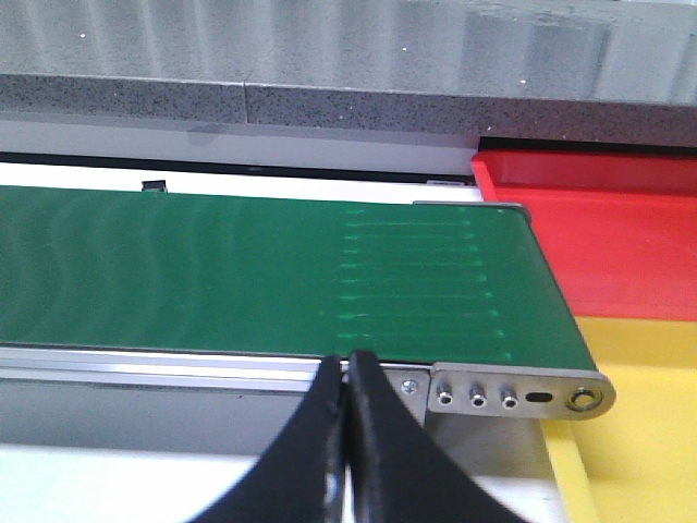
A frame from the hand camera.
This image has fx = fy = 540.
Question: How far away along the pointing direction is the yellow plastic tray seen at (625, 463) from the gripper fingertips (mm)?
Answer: 125mm.

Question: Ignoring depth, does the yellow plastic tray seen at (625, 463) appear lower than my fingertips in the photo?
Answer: Yes.

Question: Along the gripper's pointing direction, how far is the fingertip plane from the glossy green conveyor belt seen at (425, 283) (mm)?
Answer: 168mm.

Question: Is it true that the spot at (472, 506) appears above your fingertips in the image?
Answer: No.

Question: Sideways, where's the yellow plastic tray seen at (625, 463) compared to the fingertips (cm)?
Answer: Right 14.1cm.

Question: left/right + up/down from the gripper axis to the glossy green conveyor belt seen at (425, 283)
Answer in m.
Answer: Right 0.039m, then down 0.049m.

